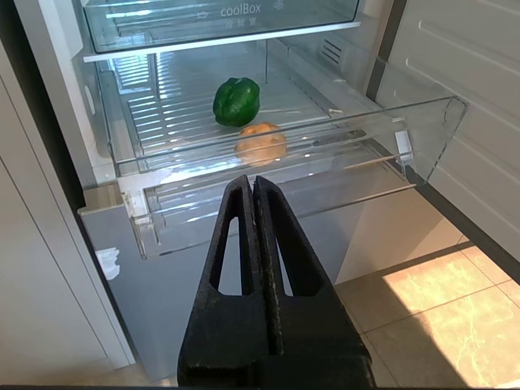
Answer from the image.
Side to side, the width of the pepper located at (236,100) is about 0.080 metres.
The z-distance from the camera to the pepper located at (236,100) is 0.606 metres.
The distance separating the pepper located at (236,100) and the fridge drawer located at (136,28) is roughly 0.192 metres.
